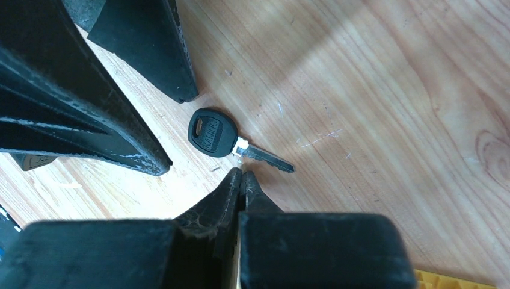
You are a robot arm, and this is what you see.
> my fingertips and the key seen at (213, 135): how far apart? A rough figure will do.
3 centimeters
